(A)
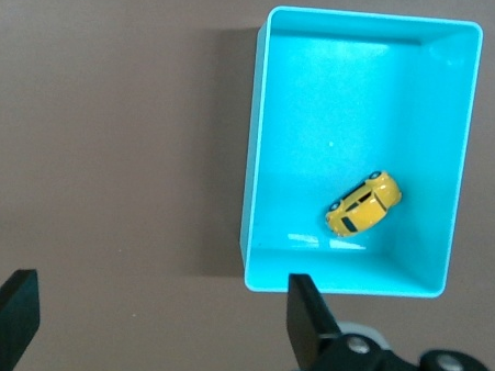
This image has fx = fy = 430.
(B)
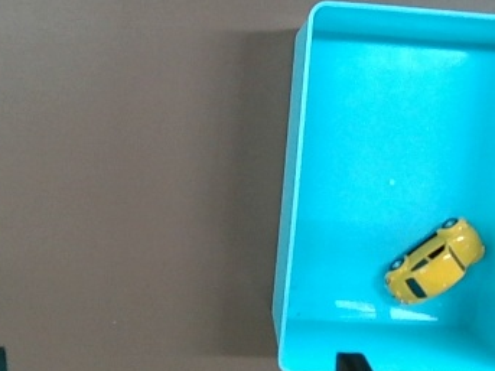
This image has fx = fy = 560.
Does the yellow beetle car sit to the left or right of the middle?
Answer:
right
